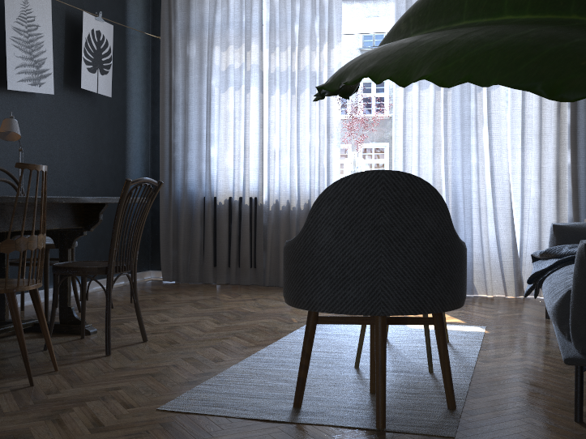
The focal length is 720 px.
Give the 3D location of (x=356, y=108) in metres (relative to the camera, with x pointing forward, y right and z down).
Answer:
(5.74, 0.51, -0.89)

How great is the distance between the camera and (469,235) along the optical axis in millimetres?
5420

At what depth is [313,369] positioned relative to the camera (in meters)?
3.03

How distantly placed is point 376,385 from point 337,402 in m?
0.32

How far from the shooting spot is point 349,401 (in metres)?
2.55

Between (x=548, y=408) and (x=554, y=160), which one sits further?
(x=554, y=160)

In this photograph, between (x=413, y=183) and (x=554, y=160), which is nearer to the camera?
(x=413, y=183)

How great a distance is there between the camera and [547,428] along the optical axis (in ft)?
7.35

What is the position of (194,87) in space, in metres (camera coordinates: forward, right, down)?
(6.20, -0.84, -1.13)

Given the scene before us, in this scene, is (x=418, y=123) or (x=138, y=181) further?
(x=418, y=123)

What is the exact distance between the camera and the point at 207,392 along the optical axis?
8.79 feet

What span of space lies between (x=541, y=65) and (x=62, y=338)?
3811 millimetres

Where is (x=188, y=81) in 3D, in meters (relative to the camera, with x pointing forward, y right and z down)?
(6.22, -0.90, -1.19)

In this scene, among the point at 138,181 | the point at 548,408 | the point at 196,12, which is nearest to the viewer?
the point at 548,408

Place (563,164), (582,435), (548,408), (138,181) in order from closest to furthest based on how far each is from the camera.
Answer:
(582,435), (548,408), (138,181), (563,164)

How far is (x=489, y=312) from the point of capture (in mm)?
4610

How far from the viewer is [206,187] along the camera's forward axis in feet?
20.2

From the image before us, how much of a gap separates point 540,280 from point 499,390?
1.08 metres

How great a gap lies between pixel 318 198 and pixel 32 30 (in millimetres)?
3329

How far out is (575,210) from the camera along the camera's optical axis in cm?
520

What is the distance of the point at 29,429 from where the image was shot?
2275 millimetres

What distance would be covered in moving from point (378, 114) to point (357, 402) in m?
3.90

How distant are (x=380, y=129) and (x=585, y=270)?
13.0 ft
